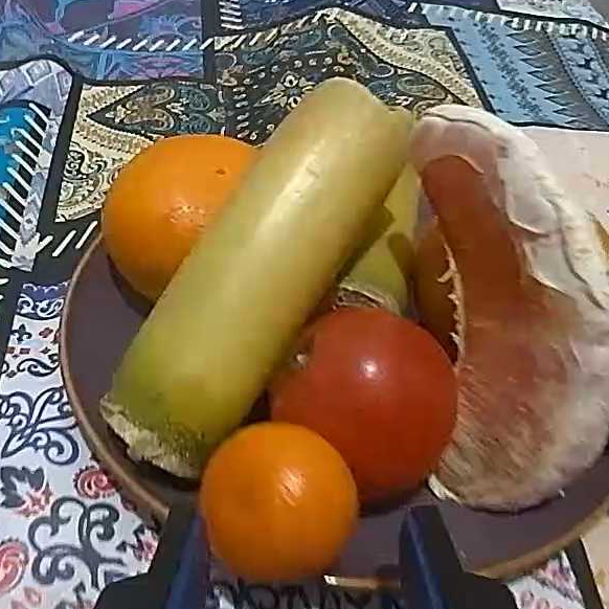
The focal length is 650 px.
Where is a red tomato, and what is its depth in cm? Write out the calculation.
Location: (368, 401)
Edges: (302, 336), (439, 456)
Span in the image = √((439 − 302)² + (456 − 336)²) = 182 px
True span ≈ 4.5 cm
Depth = focal length × true span / span in the image = 650 × 4.5 / 182 = 16.1 cm
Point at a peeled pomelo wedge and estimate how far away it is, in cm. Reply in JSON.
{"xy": [525, 336], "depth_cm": 15.2}
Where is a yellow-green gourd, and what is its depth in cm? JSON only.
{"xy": [266, 274], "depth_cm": 15.8}
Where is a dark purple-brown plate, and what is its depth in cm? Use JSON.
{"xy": [98, 356], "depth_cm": 18.6}
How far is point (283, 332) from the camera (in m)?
0.16
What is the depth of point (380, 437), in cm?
14.9
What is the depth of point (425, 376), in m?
0.15
